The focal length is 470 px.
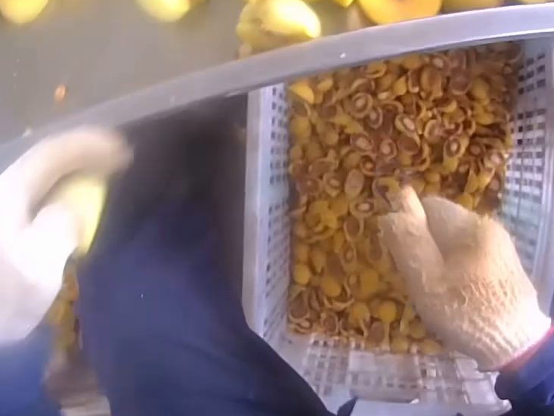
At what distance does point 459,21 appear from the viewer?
29.4 cm

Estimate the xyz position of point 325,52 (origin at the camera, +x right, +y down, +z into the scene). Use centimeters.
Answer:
(3.4, -10.8, 31.1)

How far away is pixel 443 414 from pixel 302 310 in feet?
0.98

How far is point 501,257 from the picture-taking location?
11.27 inches

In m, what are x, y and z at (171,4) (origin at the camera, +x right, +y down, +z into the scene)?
(-0.080, -0.160, 0.333)

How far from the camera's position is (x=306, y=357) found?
0.67 metres

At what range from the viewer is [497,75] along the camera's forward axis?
21.73 inches

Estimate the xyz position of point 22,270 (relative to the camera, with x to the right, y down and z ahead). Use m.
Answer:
(-0.142, 0.033, 0.231)

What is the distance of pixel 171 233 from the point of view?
1.464 ft

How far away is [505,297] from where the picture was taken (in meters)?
0.28

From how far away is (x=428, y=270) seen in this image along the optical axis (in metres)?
0.30

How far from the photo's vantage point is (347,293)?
70.1 centimetres

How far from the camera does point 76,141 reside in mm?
268
